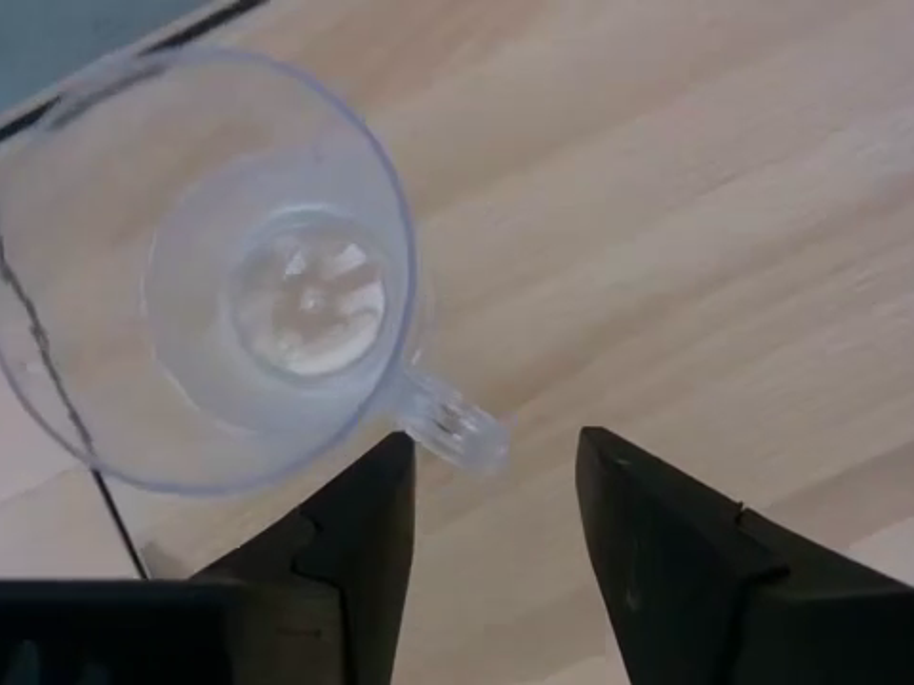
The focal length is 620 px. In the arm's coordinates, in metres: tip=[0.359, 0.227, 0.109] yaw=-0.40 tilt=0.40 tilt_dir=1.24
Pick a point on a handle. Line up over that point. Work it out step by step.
Handle: pixel (454, 429)
Going straight down, the gripper lands at: (471, 428)
Error right in the image ≈ -0.005 m
Error up in the image ≈ -0.001 m
Image right, in the arm's axes = (cos(yaw), sin(yaw)) = (cos(-0.40), sin(-0.40)) = (0.921, -0.389)
Image up, in the arm's axes = (-sin(yaw), cos(yaw)) = (0.389, 0.921)
Move = error right · image right + error up · image up = -0.005 · (0.921, -0.389) + (-0.001) · (0.389, 0.921) = (-0.005, 0.001) m
New position = tip + move = (0.359, 0.227) + (-0.005, 0.001) = (0.354, 0.228) m
Distance to move = √((-0.005)² + 0.001²) = 0.005 m
Already lined up (within 0.02 m)? 0.005 < 0.02, so yes
